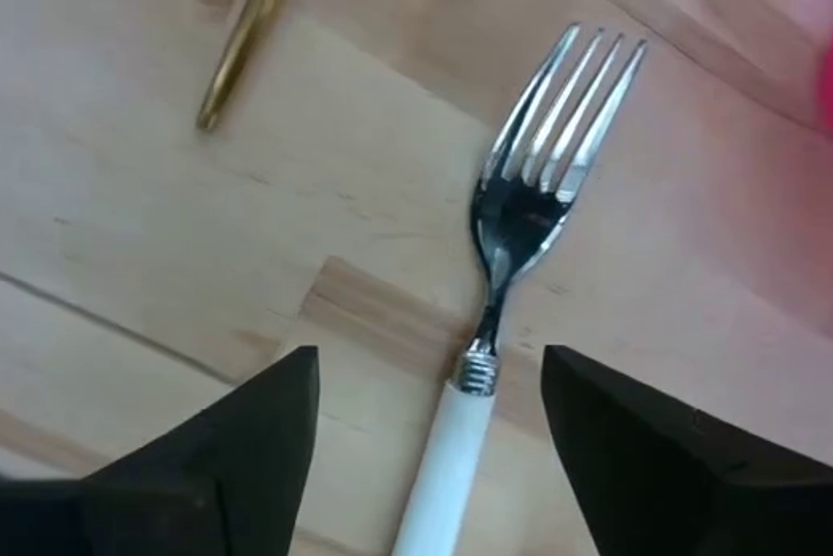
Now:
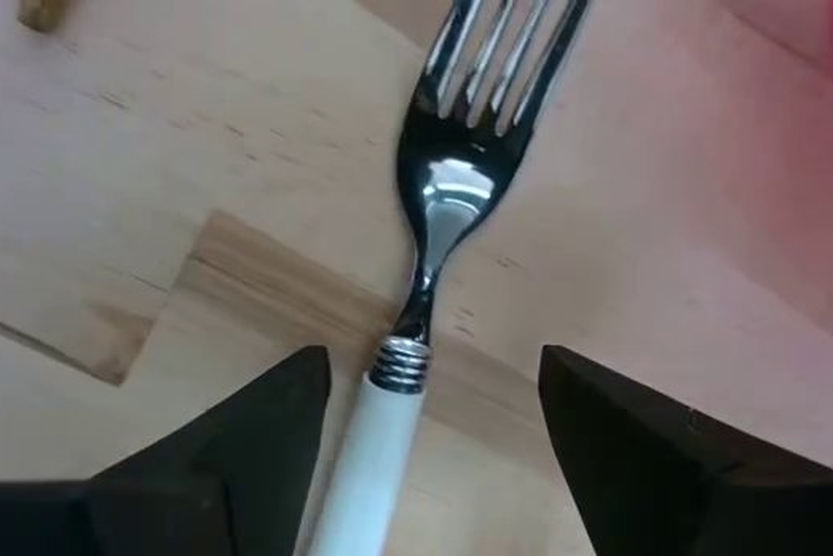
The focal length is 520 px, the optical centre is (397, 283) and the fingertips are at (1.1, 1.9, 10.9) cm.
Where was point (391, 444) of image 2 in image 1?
[468, 438]
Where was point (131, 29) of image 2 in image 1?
[272, 125]
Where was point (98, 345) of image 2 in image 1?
[239, 363]
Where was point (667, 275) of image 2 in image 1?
[691, 298]
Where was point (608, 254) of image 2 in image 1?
[642, 282]
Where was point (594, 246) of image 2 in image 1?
[630, 276]
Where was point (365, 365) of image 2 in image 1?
[447, 374]
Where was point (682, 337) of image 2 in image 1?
[704, 349]
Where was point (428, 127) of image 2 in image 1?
[495, 187]
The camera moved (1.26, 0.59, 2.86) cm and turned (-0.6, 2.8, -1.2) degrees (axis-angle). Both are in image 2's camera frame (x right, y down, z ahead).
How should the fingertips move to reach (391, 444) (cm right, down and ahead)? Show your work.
Same point in image 1: (468, 438)
Lens distortion: small
Corrected for the turn = (468, 438) rotated by (0.6, -2.8, 1.2) degrees = (439, 432)
Disparity in x = 439 - 391 = 48 px
Pixels from centre = 439 - 397 = 42 px
Depth = (focal length * move right - pixels from centre * move ahead) / disparity = (520 * 1.26 - 42 * 2.86) / 48 = (655.2 - 120.12) / 48 = 535.08 / 48 = 11.1 cm
Right of the camera = (x - centre x) * depth / focal length = (391 - 397) * 11.1 / 520 = -0.1 cm
Down from the camera = (y - centre y) * depth / focal length = (444 - 283) * 11.1 / 520 = 3.4 cm
Offset = (right, down, depth) - fingertips = (-0.1, 3.4, 11.1) - (1.1, 1.9, 10.9) = (-1.2, 1.5, 0.2) cm
Between the fingers? maybe
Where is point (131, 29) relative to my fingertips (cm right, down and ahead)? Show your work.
Same point in image 1: (272, 125)
Lens distortion: small
Corrected for the turn = (272, 125) rotated by (0.6, -2.8, 1.2) degrees = (248, 114)
Disparity in x = 248 - 131 = 117 px
Pixels from centre = 248 - 397 = -149 px
Depth = (focal length * move right - pixels from centre * move ahead) / disparity = (520 * 1.26 - (-149) * 2.86) / 117 = (655.2 - (-426.14)) / 117 = 1081.34 / 117 = 9.2 cm
Right of the camera = (x - centre x) * depth / focal length = (131 - 397) * 9.2 / 520 = -4.7 cm
Down from the camera = (y - centre y) * depth / focal length = (29 - 283) * 9.2 / 520 = -4.5 cm
Offset = (right, down, depth) - fingertips = (-4.7, -4.5, 9.2) - (1.1, 1.9, 10.9) = (-5.8, -6.4, -1.7) cm
Between the fingers? no
